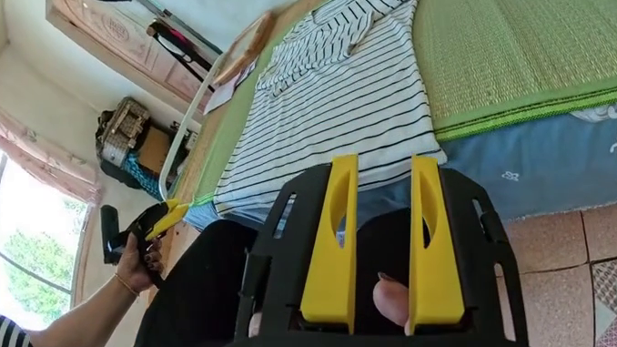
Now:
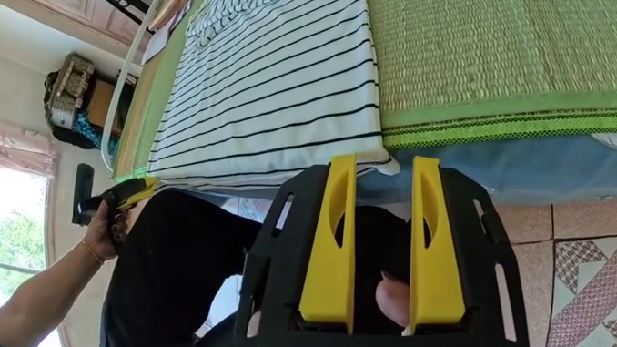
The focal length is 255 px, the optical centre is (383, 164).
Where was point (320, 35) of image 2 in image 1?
[383, 81]
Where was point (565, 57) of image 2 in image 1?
[548, 71]
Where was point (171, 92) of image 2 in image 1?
[242, 133]
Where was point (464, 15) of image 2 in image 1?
[481, 57]
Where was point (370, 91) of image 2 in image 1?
[424, 109]
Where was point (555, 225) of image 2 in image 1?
[589, 247]
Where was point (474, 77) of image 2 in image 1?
[490, 93]
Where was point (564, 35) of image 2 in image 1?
[546, 58]
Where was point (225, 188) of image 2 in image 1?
hidden
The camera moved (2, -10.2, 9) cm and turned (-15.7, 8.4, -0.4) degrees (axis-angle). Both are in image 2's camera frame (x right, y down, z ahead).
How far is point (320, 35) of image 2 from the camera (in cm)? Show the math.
Match in image 1: (383, 81)
Lens distortion: too large to triangulate
Depth ≈ 29.9 cm
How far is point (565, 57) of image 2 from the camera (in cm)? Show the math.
Match in image 1: (548, 71)
Lens distortion: too large to triangulate
Depth ≈ 17.1 cm
